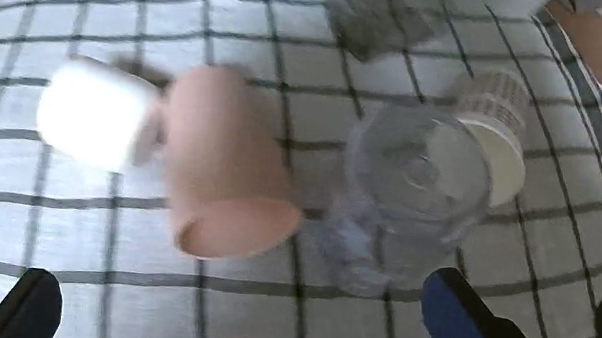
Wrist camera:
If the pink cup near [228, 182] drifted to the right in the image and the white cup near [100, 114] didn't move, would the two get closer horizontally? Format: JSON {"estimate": "no"}
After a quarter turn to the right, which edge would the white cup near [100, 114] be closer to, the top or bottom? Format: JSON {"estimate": "top"}
